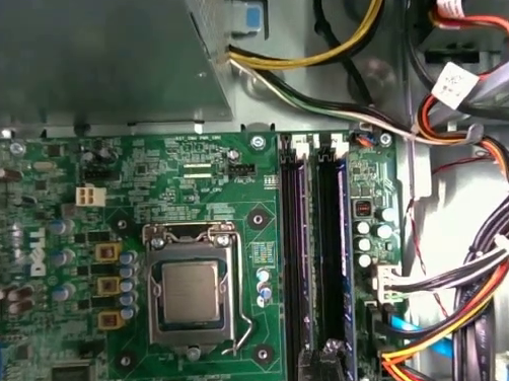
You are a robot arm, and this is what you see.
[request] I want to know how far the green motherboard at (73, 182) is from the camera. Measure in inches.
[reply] In camera coordinates, the green motherboard at (73, 182) has a depth of 8.7 in.
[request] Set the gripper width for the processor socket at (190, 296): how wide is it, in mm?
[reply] The width across the processor socket at (190, 296) works out to 31 mm.
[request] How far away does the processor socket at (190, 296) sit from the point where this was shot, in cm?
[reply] The camera sees the processor socket at (190, 296) at a depth of 21.7 cm.
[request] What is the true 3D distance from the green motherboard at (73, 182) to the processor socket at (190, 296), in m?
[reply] The estimated distance from the processor socket at (190, 296) to the green motherboard at (73, 182) is 0.091 m.
